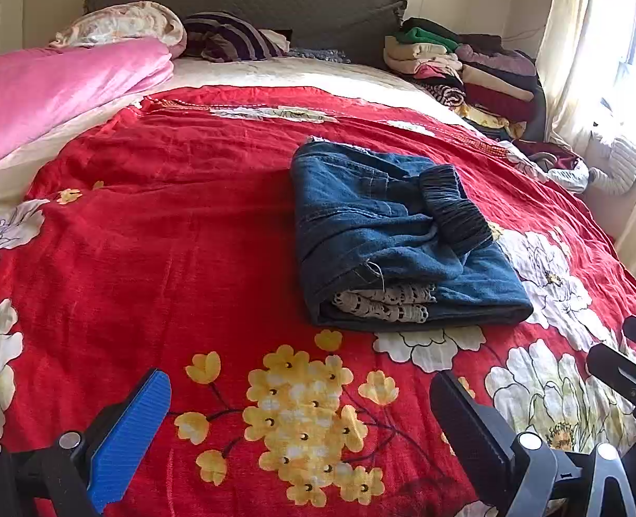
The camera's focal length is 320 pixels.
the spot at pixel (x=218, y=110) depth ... 47 cm
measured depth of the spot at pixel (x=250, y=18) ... 154 cm
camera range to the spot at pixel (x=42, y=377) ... 12 cm
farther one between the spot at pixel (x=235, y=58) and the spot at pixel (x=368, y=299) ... the spot at pixel (x=235, y=58)
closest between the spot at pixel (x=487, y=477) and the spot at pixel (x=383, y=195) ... the spot at pixel (x=487, y=477)
